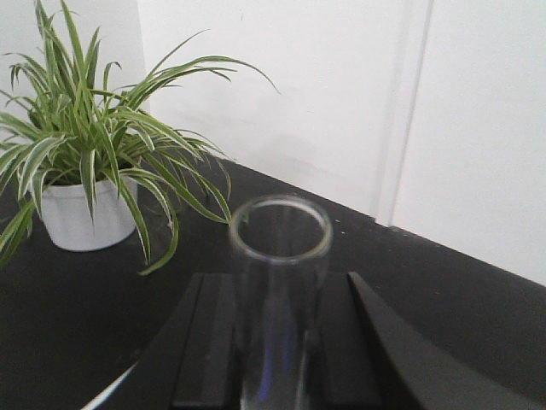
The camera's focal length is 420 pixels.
> Give me the range from the camera to the point at (372, 311).
(A) 0.092 m (B) 0.201 m
A
> How far is the point at (350, 295) from me, looking through this camera?
(A) 0.105 m (B) 0.161 m (C) 0.248 m (D) 0.382 m
A
> Where along the depth axis is the point at (448, 156), counting from the camera?
(A) 0.683 m (B) 1.269 m
A
